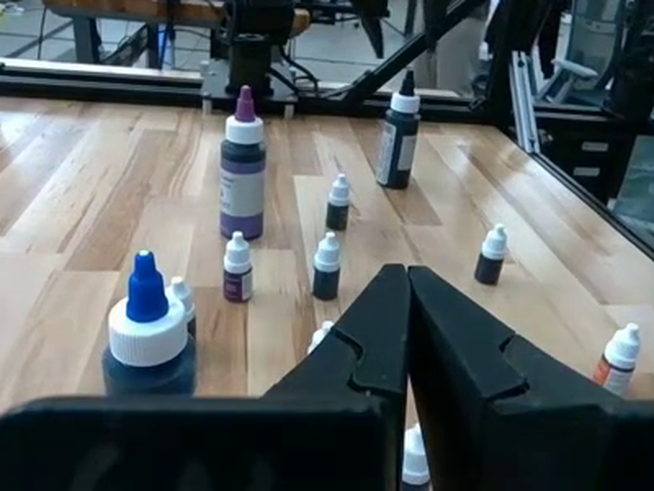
tool tip to the small bottle located at <403, 113> along axis: 419mm
the blue-tipped bottle located at <149, 359> left or right of hand: left
jaw tips to the blue-tipped bottle located at <149, 359> forward along the approach axis: 63mm
